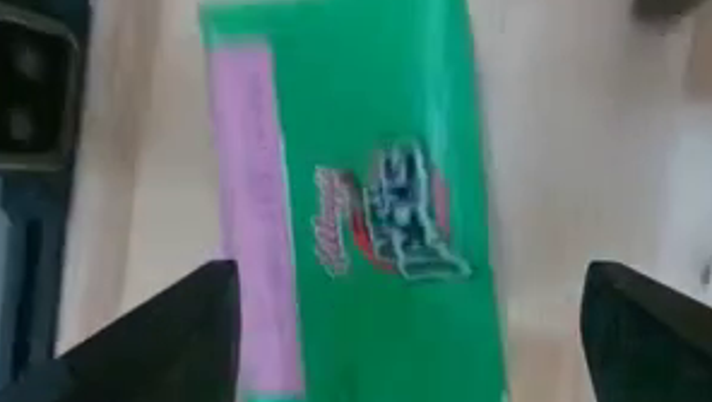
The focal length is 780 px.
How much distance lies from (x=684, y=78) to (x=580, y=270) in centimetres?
6.3

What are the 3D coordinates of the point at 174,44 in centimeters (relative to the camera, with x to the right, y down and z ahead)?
(-5.9, -5.1, 24.8)

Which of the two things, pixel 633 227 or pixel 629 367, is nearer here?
pixel 629 367

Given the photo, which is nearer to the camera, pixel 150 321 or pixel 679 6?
pixel 150 321

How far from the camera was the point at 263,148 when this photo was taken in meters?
0.117

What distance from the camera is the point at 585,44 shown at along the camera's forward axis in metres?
0.227

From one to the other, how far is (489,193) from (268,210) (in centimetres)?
12.8

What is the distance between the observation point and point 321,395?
0.387 ft

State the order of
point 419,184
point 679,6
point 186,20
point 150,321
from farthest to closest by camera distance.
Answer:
1. point 186,20
2. point 679,6
3. point 419,184
4. point 150,321

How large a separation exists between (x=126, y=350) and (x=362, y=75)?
0.058 m

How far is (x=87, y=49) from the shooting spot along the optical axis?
0.828ft

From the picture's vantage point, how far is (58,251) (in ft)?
0.839

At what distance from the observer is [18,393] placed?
0.066 metres

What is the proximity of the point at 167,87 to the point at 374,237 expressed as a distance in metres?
0.154

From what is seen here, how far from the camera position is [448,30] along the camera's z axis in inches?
4.61

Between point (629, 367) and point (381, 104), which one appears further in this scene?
point (381, 104)

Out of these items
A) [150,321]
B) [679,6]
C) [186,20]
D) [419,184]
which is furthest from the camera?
[186,20]

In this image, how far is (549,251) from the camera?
232 millimetres

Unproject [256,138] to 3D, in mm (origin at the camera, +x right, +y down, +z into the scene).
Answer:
(-15, -10, 117)

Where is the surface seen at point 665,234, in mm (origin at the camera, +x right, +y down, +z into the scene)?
(89, 9, 226)

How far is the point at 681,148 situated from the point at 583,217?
34 millimetres

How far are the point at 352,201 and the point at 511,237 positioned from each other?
12.7 cm

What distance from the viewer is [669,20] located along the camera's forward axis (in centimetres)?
22.0
